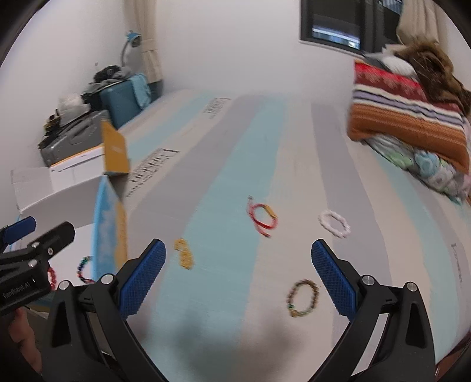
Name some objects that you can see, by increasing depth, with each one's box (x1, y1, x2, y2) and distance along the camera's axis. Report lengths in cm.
- brown beaded bracelet: [287, 279, 319, 317], 22.8 cm
- gold bracelet: [174, 238, 194, 270], 30.0 cm
- white beaded bracelet: [318, 210, 351, 238], 36.8 cm
- red string bracelet: [247, 196, 278, 238], 40.2 cm
- blue suitcase: [99, 79, 141, 129], 80.1 cm

